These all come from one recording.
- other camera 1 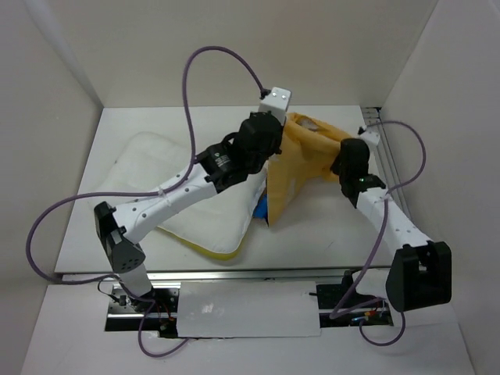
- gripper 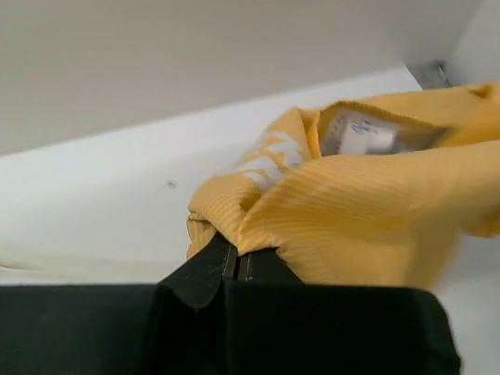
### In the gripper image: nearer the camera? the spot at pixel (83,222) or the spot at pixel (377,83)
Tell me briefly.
The spot at pixel (83,222) sits closer.

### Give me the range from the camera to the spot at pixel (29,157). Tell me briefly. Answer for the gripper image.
25.4 in from the camera.

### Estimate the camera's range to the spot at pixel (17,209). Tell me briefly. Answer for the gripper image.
Roughly 23.3 in.

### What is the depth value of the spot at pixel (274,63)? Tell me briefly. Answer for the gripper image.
Somewhere near 24.5 in.

